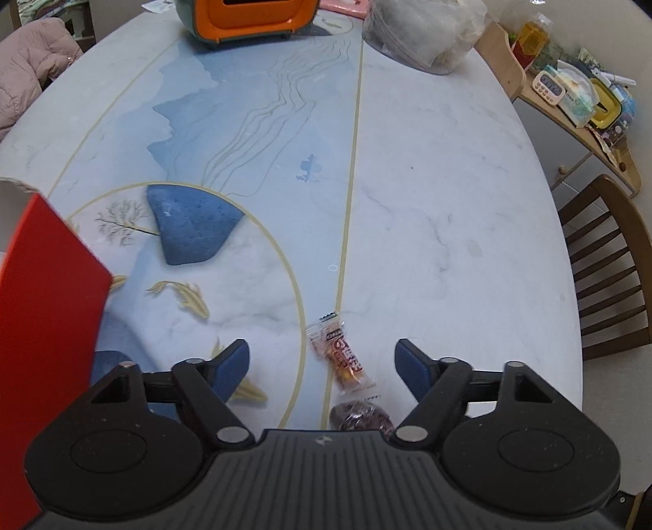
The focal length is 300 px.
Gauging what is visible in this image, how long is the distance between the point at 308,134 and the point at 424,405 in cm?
27.6

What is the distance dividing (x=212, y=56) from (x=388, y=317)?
393 millimetres

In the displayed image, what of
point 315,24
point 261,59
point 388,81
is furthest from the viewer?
point 315,24

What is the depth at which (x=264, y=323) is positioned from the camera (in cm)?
20.4

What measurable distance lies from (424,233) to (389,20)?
370 mm

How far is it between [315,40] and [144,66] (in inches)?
10.25

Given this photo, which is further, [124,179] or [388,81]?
[388,81]

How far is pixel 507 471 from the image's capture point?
0.138 ft

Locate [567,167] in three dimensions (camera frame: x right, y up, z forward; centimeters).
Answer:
(63.2, 26.9, 56.2)

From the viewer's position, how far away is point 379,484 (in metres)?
0.045

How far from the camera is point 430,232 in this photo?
26.6 centimetres

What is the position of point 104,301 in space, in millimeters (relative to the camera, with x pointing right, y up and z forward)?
(-158, -22, 180)

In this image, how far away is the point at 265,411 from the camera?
18.1 cm

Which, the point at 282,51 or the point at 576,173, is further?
the point at 576,173

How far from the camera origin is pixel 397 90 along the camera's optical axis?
35.7 centimetres

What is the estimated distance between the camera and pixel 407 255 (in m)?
0.250

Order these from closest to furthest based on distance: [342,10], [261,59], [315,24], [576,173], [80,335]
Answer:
1. [80,335]
2. [261,59]
3. [315,24]
4. [342,10]
5. [576,173]

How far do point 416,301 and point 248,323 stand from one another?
0.130 metres

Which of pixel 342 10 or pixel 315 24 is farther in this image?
pixel 342 10

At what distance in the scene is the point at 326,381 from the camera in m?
0.197

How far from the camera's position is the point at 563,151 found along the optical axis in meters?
0.528

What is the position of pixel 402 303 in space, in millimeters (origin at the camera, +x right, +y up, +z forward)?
(63, -24, 232)

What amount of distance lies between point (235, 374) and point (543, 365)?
28.9 cm
